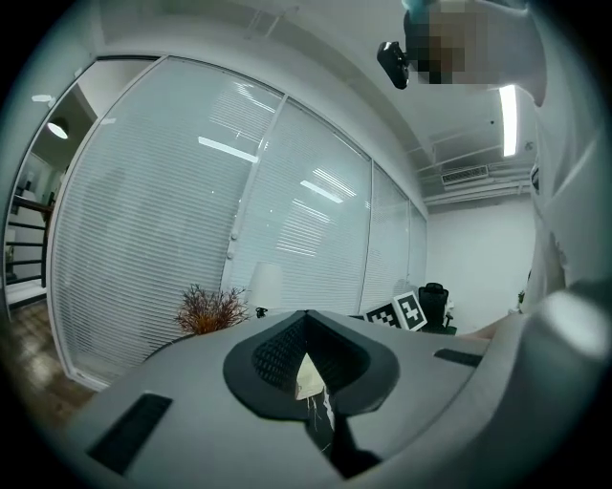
Prompt: Work out which of the spot at (366, 254) and the spot at (431, 214) is closer to the camera.
Response: The spot at (366, 254)

Prompt: Work out which of the spot at (303, 284) and the spot at (392, 204) is closer to the camera.
Response: The spot at (303, 284)

Prompt: Work out which of the spot at (340, 303) and the spot at (283, 130) is closer to the camera.
Response: The spot at (283, 130)

Prompt: Quick check: how far is the spot at (366, 254) from the spot at (283, 130)?
Response: 3.9ft

Prompt: How far away does the spot at (399, 155) sit from the point where this was shot?
Response: 6.2ft

Prompt: I need the actual distance from the spot at (399, 155) to the spot at (431, 214), not the on-screen one.
Response: 5.5ft

